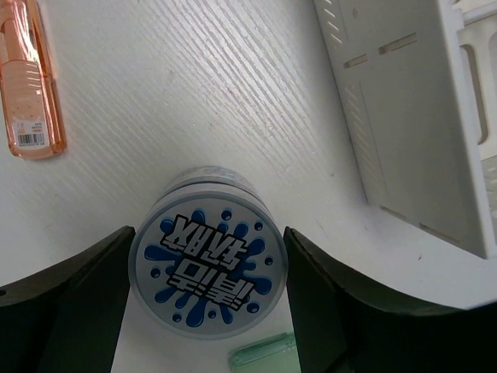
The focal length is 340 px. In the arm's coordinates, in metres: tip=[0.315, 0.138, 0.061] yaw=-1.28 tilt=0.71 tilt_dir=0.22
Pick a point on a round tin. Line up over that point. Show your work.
Round tin: at (205, 276)
Spot straight below the gripper: (209, 235)
Gap right in the image ≈ -0.002 m
Gap up in the image ≈ -0.012 m
Image right, in the arm's axes = (cos(yaw), sin(yaw)) = (cos(-1.28), sin(-1.28)) = (0.287, -0.958)
Image up, in the arm's axes = (-sin(yaw), cos(yaw)) = (0.958, 0.287)
Move = gap right × image right + gap up × image up = -0.002 × (0.287, -0.958) + (-0.012) × (0.958, 0.287) = (-0.012, -0.002) m
New position = tip + move = (0.315, 0.138) + (-0.012, -0.002) = (0.303, 0.136) m
Distance to move = √((-0.012)² + (-0.002)²) = 0.012 m
Already lined up (within 0.02 m)? 0.012 < 0.02, so yes
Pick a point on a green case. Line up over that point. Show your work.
Green case: at (268, 362)
Spot straight below the gripper: (209, 235)
Gap right in the image ≈ 0.038 m
Gap up in the image ≈ -0.097 m
Image right, in the arm's axes = (cos(yaw), sin(yaw)) = (cos(-1.28), sin(-1.28)) = (0.287, -0.958)
Image up, in the arm's axes = (-sin(yaw), cos(yaw)) = (0.958, 0.287)
Move = gap right × image right + gap up × image up = 0.038 × (0.287, -0.958) + (-0.097) × (0.958, 0.287) = (-0.082, -0.064) m
New position = tip + move = (0.315, 0.138) + (-0.082, -0.064) = (0.233, 0.074) m
Distance to move = √((-0.082)² + (-0.064)²) = 0.104 m
Already lined up (within 0.02 m)? 0.104 ≥ 0.02, so no
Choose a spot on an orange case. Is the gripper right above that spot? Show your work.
Orange case: at (28, 73)
Spot straight below the gripper: (209, 235)
Gap right in the image ≈ -0.091 m
Gap up in the image ≈ 0.074 m
Image right, in the arm's axes = (cos(yaw), sin(yaw)) = (cos(-1.28), sin(-1.28)) = (0.287, -0.958)
Image up, in the arm's axes = (-sin(yaw), cos(yaw)) = (0.958, 0.287)
Move = gap right × image right + gap up × image up = -0.091 × (0.287, -0.958) + 0.074 × (0.958, 0.287) = (0.045, 0.108) m
New position = tip + move = (0.315, 0.138) + (0.045, 0.108) = (0.360, 0.246) m
Distance to move = √(0.045² + 0.108²) = 0.117 m
Lined up (within 0.02 m)? 0.117 ≥ 0.02, so no
